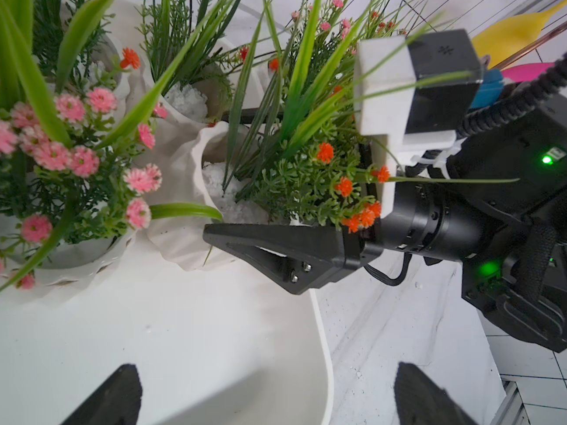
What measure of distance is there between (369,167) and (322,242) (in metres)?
0.044

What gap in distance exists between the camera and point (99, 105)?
10.7 cm

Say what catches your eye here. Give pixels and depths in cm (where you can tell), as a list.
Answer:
- pink-flowered pot [46, 265]
- orange-flowered potted gypsophila [181, 241]: 20.4 cm

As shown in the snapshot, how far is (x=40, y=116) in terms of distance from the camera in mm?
90

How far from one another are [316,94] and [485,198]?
4.88 inches

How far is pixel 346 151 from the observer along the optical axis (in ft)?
0.506

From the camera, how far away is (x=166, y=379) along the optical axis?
0.226 meters

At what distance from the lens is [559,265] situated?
0.683ft

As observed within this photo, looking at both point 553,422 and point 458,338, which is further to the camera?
point 553,422

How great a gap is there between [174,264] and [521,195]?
0.250 metres

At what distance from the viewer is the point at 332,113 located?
0.141 meters

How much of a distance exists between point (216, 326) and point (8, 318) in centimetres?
15.1

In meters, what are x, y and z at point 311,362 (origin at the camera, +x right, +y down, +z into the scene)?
(0.023, 0.122, 0.260)

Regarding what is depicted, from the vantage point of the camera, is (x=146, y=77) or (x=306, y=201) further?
(x=146, y=77)

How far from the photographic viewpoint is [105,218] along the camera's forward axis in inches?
4.45

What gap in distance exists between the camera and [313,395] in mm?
250

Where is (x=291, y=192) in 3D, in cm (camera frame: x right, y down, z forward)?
(0.4, -1.1, 16.7)
